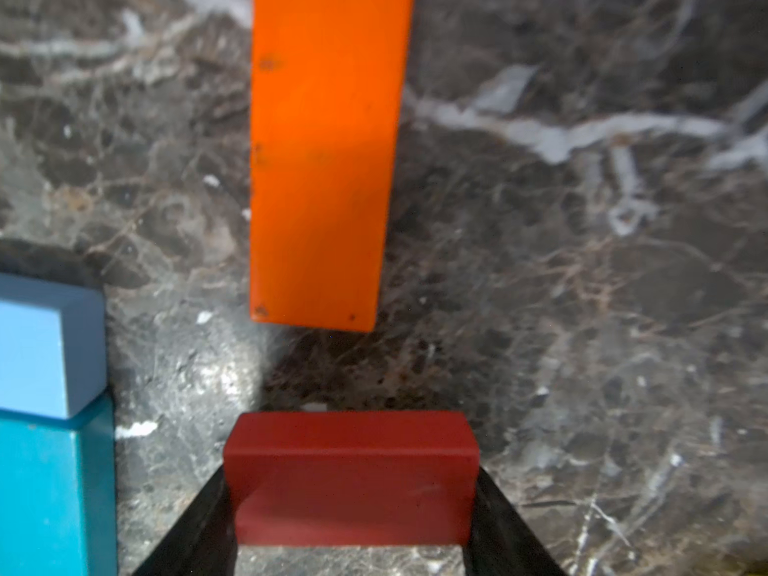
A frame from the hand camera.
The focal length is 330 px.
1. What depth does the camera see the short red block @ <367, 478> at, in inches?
3.1 inches
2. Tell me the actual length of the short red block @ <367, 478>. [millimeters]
59 millimeters
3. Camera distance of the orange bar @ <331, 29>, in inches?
2.5 inches
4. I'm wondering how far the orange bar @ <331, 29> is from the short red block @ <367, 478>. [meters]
0.089 meters
